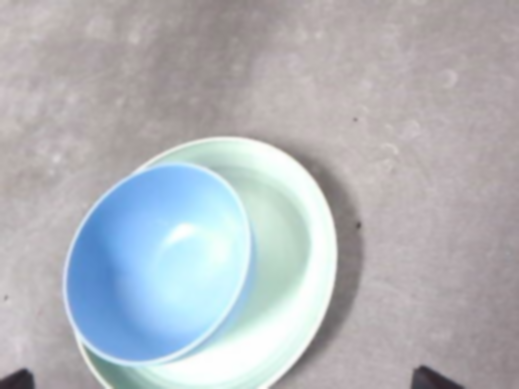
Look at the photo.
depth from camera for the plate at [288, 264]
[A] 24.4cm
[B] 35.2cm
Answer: B
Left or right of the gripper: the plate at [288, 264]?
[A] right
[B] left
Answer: A
